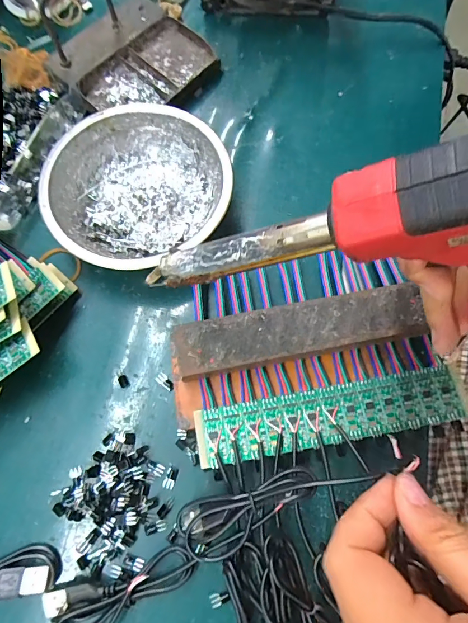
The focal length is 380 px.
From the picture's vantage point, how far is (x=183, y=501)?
0.749 ft

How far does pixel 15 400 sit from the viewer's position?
0.819 ft

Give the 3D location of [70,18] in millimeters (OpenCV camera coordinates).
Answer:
(-157, -282, 362)

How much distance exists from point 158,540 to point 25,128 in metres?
0.325

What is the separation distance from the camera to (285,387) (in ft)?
0.770

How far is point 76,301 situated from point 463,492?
1.038ft

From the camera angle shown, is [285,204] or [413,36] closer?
[285,204]

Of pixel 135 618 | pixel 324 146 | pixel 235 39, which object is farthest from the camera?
pixel 235 39

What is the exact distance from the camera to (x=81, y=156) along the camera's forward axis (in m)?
0.281

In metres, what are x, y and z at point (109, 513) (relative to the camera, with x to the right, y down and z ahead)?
(-0.074, 0.120, 0.225)

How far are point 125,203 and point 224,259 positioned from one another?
135 mm

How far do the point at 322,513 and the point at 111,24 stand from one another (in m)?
0.411

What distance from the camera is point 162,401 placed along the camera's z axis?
24.9 centimetres

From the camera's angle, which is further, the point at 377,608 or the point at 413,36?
the point at 413,36

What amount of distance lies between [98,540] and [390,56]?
1.451 feet

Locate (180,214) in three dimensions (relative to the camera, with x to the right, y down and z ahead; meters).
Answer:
(-0.039, -0.072, 0.278)

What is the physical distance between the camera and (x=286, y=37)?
0.351m

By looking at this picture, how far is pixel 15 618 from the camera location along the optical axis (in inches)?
8.41

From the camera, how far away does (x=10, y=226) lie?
0.288 meters

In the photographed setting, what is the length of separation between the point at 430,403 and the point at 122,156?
282 mm

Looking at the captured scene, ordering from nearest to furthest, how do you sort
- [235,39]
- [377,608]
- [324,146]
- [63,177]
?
[377,608] → [63,177] → [324,146] → [235,39]

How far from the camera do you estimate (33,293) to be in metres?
0.250

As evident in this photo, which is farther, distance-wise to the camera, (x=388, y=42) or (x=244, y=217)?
(x=388, y=42)
